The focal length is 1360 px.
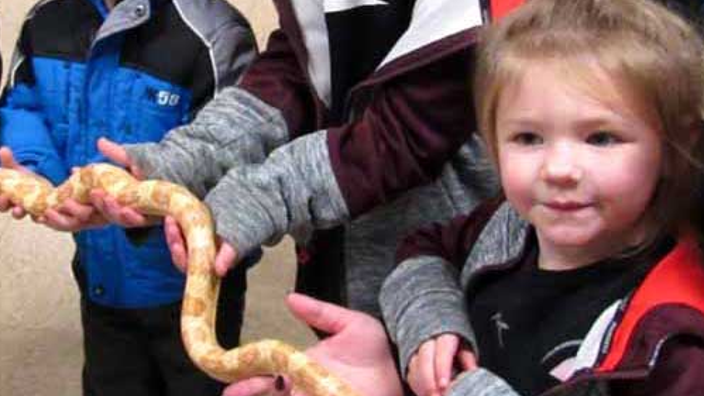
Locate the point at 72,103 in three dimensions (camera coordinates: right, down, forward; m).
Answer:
(-0.38, -0.13, 1.87)

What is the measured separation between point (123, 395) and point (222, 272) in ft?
2.14

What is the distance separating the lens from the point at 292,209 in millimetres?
1538

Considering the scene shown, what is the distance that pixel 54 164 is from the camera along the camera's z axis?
1892 mm

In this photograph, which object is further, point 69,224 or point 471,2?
point 69,224

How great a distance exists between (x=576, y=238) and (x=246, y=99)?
608 mm

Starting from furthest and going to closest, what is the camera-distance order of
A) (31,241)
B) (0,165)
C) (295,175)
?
(31,241) → (0,165) → (295,175)

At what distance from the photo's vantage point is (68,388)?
256cm

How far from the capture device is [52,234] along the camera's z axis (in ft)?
9.50

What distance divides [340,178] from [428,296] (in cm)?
21

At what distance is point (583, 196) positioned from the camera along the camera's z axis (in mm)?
1228

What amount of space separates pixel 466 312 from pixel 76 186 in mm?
554

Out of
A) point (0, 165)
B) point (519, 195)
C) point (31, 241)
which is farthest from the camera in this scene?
point (31, 241)

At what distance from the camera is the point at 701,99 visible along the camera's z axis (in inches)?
50.2

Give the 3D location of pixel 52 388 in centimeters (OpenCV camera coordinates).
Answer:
(-55, 35, 256)

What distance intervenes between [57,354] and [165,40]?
0.99 m

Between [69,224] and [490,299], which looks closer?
[490,299]

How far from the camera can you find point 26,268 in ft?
9.23

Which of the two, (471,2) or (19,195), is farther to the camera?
(19,195)

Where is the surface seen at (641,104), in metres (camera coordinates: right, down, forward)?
(0.26, -0.08, 1.23)

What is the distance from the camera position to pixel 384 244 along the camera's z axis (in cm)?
166

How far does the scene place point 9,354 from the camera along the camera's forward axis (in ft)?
8.64

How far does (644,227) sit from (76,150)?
0.90m
